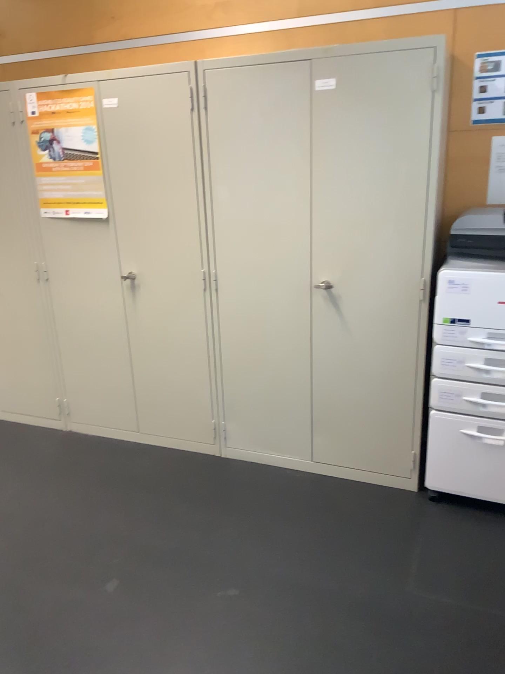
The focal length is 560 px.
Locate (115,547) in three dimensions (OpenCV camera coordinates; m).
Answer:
(-0.55, 0.89, 2.28)

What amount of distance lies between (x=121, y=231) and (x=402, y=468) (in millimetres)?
1761

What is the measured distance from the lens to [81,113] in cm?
265

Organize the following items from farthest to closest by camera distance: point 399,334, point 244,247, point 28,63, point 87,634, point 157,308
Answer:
point 28,63 > point 157,308 > point 244,247 > point 399,334 > point 87,634

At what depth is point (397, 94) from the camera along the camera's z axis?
214 cm

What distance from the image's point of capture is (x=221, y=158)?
2.46m

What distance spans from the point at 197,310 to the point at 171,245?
341mm

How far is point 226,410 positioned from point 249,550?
0.79 meters

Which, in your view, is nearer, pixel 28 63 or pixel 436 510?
pixel 436 510

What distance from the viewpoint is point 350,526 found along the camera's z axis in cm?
235

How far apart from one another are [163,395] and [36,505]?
80cm

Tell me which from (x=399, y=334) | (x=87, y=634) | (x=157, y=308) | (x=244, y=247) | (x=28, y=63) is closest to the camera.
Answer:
(x=87, y=634)

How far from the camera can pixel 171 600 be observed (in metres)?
1.99

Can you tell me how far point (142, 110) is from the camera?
254 centimetres

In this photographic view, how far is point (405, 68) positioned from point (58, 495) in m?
2.37

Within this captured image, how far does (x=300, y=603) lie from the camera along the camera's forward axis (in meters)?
1.96

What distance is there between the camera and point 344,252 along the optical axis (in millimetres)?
2389

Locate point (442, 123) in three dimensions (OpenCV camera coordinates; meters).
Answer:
(0.74, -0.80, 2.17)

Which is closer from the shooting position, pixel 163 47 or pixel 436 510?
pixel 436 510

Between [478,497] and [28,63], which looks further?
[28,63]

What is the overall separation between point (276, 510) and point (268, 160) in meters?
1.53

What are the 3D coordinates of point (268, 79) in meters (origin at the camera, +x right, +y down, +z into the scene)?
(0.07, -1.02, 2.29)

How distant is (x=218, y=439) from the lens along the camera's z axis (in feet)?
9.59
